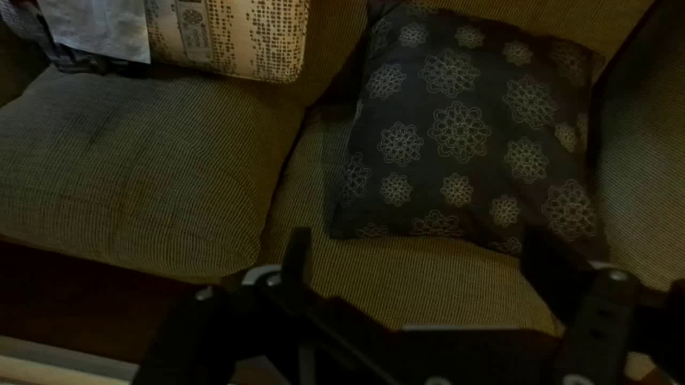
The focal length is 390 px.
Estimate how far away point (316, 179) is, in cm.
77.6
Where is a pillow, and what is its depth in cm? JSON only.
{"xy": [464, 164], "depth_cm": 64.8}
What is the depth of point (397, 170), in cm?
65.7
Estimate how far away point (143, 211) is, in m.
0.617
